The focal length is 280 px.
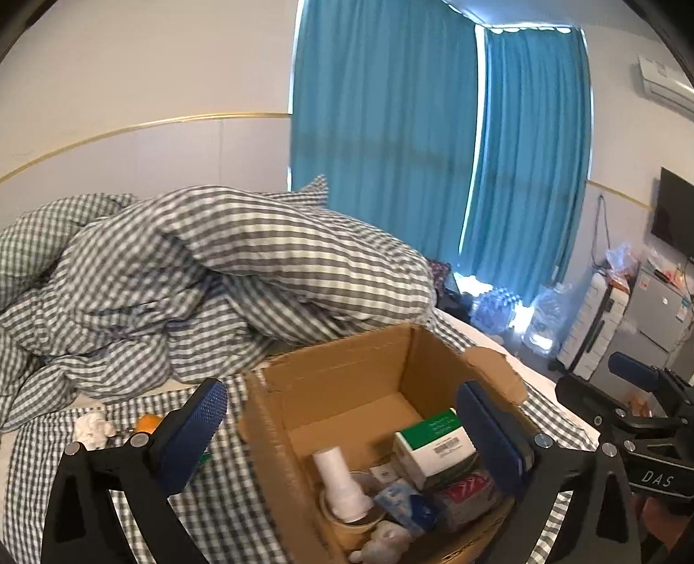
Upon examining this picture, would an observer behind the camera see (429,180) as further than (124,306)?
Yes

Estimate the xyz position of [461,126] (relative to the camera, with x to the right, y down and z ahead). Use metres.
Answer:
(0.877, -1.208, 1.776)

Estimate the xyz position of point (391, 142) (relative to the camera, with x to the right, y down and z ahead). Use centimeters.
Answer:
(27.8, -87.0, 157.3)

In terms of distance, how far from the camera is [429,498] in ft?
0.789

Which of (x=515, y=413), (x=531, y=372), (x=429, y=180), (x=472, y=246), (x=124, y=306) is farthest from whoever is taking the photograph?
(x=472, y=246)

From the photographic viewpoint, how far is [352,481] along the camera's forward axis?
266 mm

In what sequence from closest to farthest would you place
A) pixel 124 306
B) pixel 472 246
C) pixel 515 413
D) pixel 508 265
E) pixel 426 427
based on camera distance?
1. pixel 515 413
2. pixel 426 427
3. pixel 124 306
4. pixel 508 265
5. pixel 472 246

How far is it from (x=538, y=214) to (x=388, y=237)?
6.104 ft

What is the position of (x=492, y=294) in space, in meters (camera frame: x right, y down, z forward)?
(0.978, 0.073, 1.701)

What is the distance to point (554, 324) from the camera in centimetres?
139.0

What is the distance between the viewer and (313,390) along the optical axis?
0.366 metres

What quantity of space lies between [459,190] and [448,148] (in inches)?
14.51

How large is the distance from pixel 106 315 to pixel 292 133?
47.60 inches

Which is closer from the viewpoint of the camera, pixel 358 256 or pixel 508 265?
pixel 358 256

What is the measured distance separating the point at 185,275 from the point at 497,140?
234.1cm

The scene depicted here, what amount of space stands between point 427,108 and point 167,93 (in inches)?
61.18

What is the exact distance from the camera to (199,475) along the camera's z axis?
11.20 inches

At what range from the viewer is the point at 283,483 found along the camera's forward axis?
0.623 ft

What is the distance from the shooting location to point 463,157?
74.99 inches

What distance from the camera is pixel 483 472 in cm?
25.3

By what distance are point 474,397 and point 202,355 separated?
18.53 inches

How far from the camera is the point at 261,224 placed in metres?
0.348

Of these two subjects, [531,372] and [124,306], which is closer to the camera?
[124,306]
